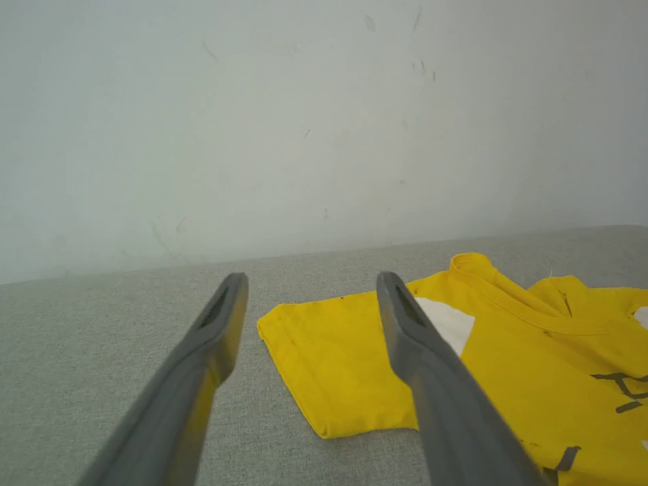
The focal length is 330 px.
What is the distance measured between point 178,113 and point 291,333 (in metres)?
0.336

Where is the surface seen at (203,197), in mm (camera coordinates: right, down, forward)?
(-182, -68, 502)

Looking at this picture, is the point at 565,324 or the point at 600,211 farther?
the point at 600,211

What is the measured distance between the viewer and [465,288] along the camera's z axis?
319 millimetres

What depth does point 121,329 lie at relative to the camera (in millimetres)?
299

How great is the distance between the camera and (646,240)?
1.476 feet

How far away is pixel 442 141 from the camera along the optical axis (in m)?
0.517

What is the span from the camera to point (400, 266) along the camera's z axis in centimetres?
38.7

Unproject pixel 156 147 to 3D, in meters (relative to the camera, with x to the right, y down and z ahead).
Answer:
(-0.231, -0.131, 0.453)

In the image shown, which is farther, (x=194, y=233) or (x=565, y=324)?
(x=194, y=233)

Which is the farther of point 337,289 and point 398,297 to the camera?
point 337,289

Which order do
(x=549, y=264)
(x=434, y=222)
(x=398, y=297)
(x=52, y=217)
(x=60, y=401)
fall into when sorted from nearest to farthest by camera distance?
(x=398, y=297) < (x=60, y=401) < (x=549, y=264) < (x=52, y=217) < (x=434, y=222)

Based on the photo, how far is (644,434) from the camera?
196 mm

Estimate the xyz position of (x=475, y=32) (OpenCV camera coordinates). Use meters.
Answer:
(0.207, -0.289, 0.441)

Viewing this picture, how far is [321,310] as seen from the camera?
0.307 metres

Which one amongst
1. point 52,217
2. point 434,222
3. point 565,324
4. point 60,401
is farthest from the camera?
point 434,222

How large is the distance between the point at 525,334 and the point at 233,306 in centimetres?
26.7

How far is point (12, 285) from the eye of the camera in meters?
0.391

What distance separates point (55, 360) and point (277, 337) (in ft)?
0.597

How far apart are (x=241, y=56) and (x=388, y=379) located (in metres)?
0.404

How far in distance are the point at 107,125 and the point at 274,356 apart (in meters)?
0.384

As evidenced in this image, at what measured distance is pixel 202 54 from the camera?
0.404 metres

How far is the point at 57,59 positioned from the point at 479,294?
0.540 meters
